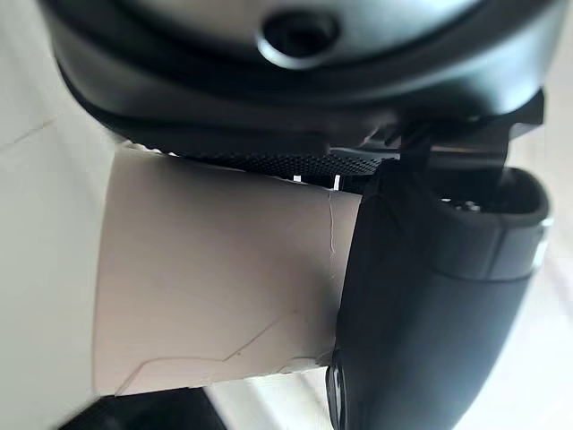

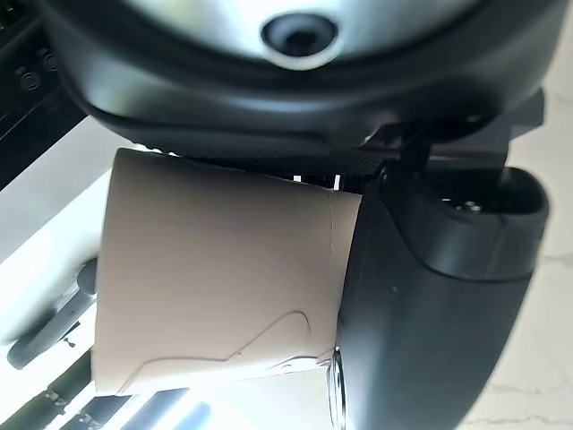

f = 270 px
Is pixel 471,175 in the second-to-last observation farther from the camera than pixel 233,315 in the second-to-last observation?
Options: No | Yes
No
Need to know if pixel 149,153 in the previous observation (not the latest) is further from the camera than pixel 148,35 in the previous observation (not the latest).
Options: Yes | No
Yes
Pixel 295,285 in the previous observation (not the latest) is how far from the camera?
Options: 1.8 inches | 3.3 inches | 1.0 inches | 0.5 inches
3.3 inches
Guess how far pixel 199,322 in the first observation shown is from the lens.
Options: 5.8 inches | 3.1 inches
3.1 inches
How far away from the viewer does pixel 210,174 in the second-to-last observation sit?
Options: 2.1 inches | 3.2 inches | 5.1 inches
3.2 inches
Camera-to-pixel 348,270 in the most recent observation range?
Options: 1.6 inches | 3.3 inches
3.3 inches
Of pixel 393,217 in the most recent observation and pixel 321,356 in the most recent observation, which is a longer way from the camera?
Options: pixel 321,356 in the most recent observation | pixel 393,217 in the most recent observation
pixel 321,356 in the most recent observation
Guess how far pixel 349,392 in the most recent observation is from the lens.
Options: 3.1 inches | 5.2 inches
3.1 inches
